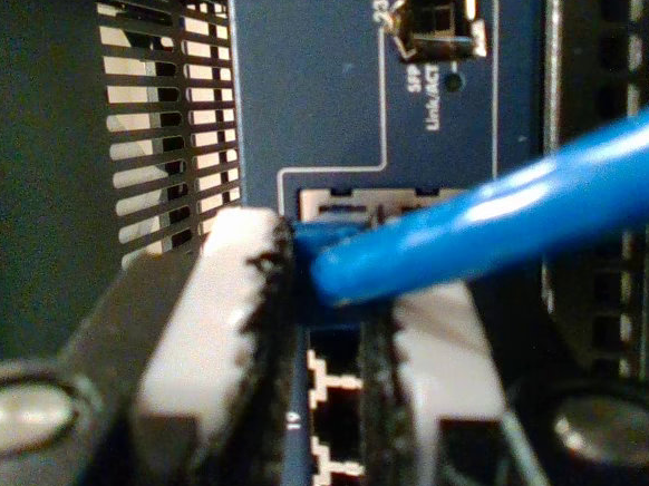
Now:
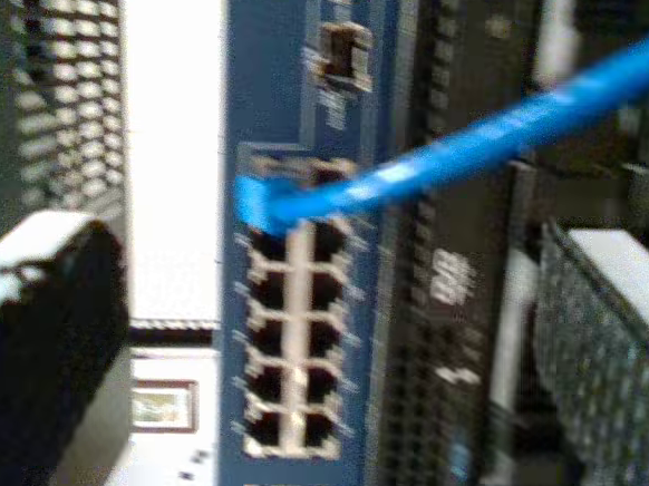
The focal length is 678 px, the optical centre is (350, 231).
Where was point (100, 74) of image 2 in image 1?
[222, 130]
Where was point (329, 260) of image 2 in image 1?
hidden
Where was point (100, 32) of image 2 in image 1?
[222, 86]
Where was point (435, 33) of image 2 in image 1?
out of view
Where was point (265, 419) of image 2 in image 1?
out of view
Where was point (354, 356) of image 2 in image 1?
out of view
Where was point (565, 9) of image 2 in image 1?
out of view
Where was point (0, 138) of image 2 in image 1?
[94, 203]
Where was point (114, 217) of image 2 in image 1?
hidden
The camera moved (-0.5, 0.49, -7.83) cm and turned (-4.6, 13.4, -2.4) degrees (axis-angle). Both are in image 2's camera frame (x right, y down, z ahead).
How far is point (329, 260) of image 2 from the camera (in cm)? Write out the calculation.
In image 1: hidden, so can't triangulate
Depth ≈ 18.3 cm
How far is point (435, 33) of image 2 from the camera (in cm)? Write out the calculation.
In image 1: out of view, so can't triangulate
Depth ≈ 15.7 cm
